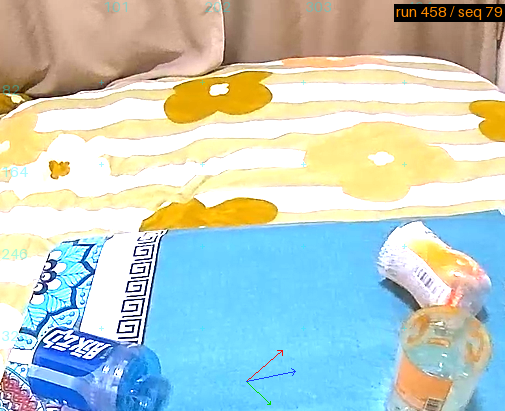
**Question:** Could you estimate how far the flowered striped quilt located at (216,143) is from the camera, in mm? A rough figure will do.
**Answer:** 1026 millimeters.

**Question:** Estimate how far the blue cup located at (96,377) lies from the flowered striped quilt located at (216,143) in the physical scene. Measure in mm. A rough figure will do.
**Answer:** 768 millimeters.

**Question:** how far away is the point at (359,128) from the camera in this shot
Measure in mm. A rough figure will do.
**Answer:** 1026 millimeters.

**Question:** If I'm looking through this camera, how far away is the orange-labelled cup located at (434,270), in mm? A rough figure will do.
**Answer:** 361 millimeters.

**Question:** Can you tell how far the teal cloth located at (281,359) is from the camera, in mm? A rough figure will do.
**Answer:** 371 millimeters.

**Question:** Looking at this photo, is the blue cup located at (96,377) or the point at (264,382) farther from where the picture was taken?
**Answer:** The point at (264,382).

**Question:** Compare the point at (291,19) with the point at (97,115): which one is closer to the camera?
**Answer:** The point at (97,115).

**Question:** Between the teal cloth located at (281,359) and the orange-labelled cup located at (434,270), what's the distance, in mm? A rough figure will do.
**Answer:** 141 millimeters.

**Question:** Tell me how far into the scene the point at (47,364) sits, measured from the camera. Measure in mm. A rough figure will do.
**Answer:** 313 millimeters.

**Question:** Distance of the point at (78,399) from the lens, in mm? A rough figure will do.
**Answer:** 301 millimeters.

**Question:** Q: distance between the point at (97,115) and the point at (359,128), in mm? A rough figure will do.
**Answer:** 649 millimeters.

